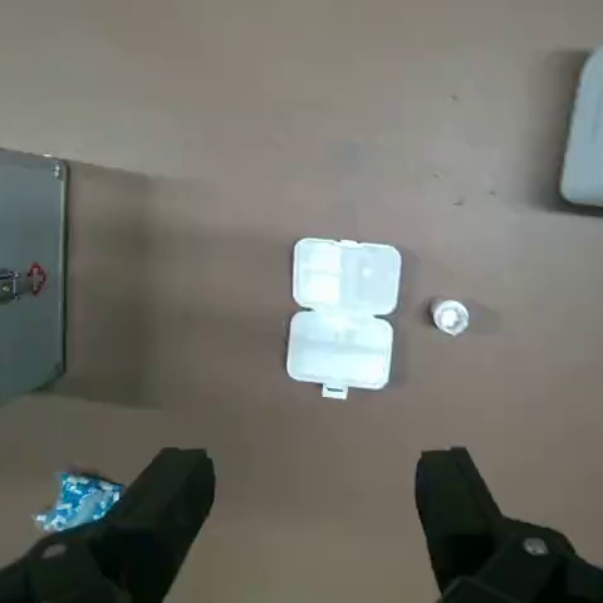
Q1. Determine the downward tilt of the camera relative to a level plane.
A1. 76 deg

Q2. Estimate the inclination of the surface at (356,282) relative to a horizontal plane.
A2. 11 deg

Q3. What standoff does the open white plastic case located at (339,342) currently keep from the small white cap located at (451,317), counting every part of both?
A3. 37 millimetres

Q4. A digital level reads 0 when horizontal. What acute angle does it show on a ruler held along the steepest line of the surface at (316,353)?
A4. 9 deg

